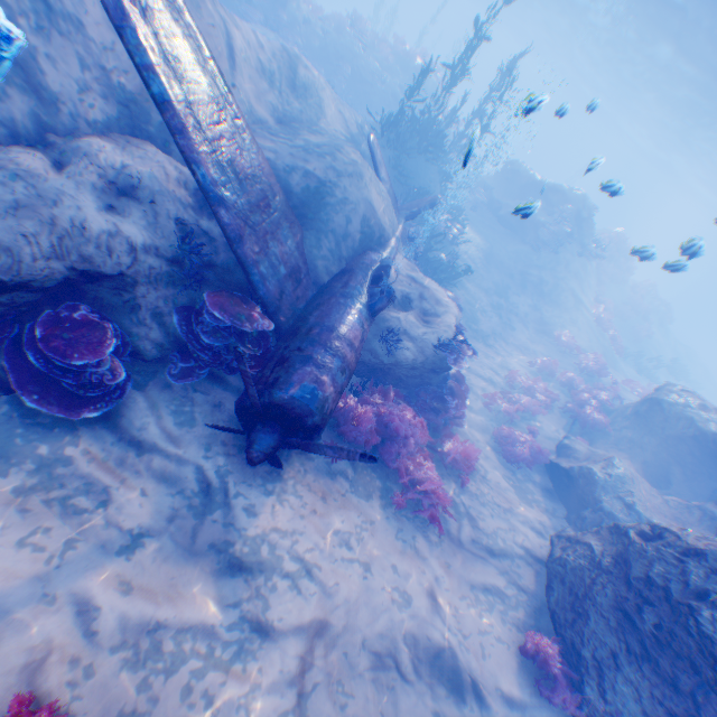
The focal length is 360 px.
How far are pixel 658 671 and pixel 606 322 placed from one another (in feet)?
66.9

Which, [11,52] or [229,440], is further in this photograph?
[229,440]

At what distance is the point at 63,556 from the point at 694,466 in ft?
51.3

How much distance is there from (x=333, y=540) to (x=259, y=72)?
11567 mm

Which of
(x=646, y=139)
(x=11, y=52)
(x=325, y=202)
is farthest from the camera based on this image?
(x=646, y=139)

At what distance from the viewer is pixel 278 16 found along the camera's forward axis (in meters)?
18.4

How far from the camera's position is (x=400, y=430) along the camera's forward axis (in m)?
7.88

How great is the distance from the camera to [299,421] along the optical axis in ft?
18.2

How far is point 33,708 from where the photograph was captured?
315 cm

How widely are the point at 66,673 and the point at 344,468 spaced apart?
175 inches

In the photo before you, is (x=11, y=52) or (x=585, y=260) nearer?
(x=11, y=52)

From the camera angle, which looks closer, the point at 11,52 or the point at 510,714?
the point at 11,52

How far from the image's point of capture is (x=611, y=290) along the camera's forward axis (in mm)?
27875

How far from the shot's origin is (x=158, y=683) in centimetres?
371

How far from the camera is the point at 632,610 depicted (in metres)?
5.56

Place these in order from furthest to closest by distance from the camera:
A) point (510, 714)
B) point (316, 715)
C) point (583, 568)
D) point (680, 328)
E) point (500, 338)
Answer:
point (680, 328)
point (500, 338)
point (583, 568)
point (510, 714)
point (316, 715)

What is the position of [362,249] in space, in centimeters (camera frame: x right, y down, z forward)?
(10, -285, 934)

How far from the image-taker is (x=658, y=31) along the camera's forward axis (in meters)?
21.1

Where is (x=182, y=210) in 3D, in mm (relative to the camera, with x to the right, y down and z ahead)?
(-3020, -2541, 6137)

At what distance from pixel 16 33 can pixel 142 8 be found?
4978 millimetres

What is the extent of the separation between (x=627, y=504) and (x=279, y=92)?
14.2 meters

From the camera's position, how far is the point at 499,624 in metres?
6.39

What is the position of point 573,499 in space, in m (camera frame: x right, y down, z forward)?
(5.82, 3.81, 9.73)
